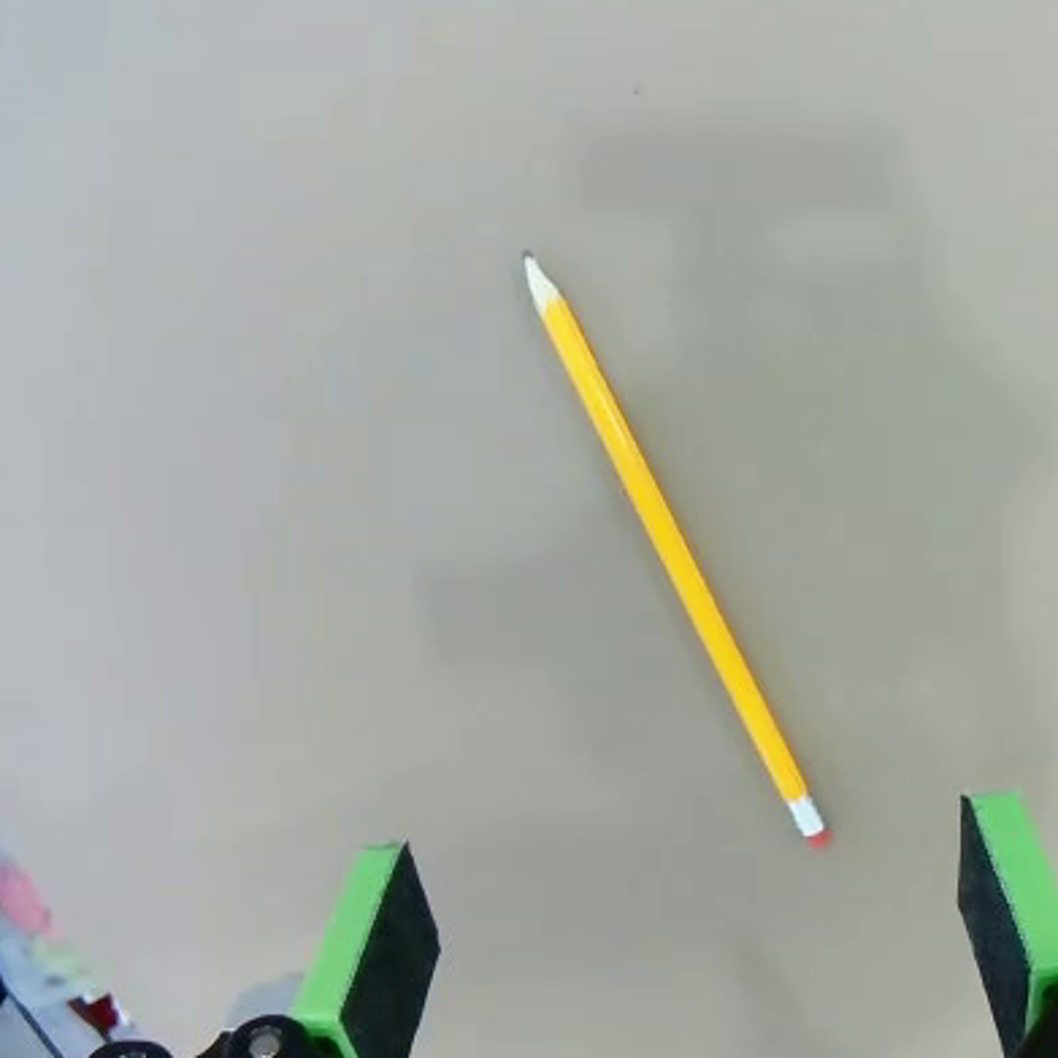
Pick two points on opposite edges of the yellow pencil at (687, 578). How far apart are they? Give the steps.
True size ≈ 19.0 cm
Opposite edges: (526, 255), (821, 846)
Size in the image = √((821 − 526)² + (846 − 255)²) = 661 px
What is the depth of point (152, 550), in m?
0.287
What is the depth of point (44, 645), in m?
0.303
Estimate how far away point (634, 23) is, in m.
0.231
